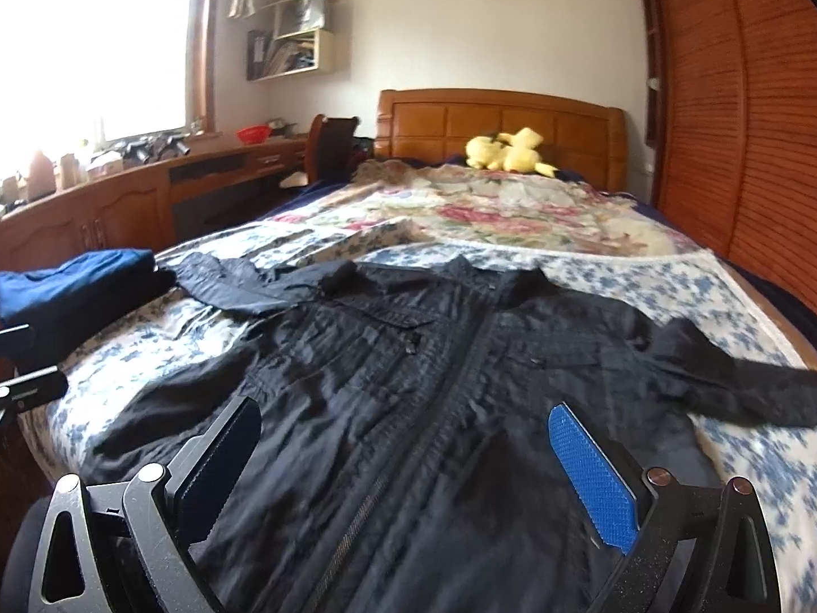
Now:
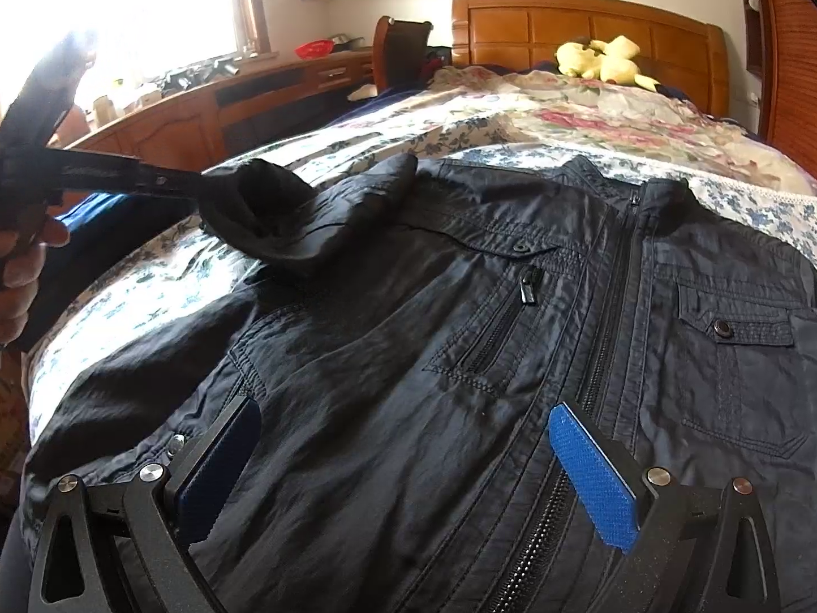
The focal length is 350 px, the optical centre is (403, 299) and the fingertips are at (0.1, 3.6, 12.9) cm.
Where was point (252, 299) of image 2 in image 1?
[255, 347]
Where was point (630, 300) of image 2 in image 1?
[474, 348]
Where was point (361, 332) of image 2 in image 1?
[318, 367]
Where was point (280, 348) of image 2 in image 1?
[279, 373]
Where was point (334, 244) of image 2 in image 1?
[298, 319]
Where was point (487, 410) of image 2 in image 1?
[386, 398]
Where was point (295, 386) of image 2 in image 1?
[292, 391]
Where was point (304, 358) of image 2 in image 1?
[292, 378]
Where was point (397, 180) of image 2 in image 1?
[330, 279]
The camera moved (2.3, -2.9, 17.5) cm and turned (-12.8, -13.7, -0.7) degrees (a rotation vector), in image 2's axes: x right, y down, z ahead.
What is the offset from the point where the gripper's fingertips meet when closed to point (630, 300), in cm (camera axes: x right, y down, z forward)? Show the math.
Same point in image 1: (474, 348)
Lens distortion: too large to triangulate
Depth: about 20.6 cm
Right of the camera: about 15.8 cm
Down from the camera: about 0.1 cm
Offset = (right, down, depth) - fingertips = (15.8, 0.1, 20.6) - (0.1, 3.6, 12.9) = (15.7, -3.5, 7.7) cm
Between the fingers? no
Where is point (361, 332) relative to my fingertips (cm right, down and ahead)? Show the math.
Same point in image 1: (318, 367)
Lens distortion: too large to triangulate
Depth: about 19.7 cm
Right of the camera = (x - centre x) * depth / focal length = (361 - 403) * 19.7 / 350 = -2.4 cm
Down from the camera = (y - centre y) * depth / focal length = (332 - 299) * 19.7 / 350 = 1.9 cm
Offset = (right, down, depth) - fingertips = (-2.4, 1.9, 19.7) - (0.1, 3.6, 12.9) = (-2.5, -1.7, 6.8) cm
Between the fingers? no
